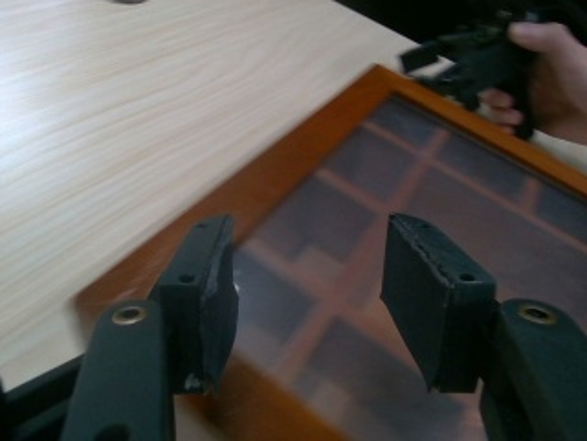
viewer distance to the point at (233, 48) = 38 cm
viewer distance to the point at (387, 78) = 28 cm
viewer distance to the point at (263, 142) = 30 cm
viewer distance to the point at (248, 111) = 32 cm
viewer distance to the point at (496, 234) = 22 cm
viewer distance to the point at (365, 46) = 47 cm
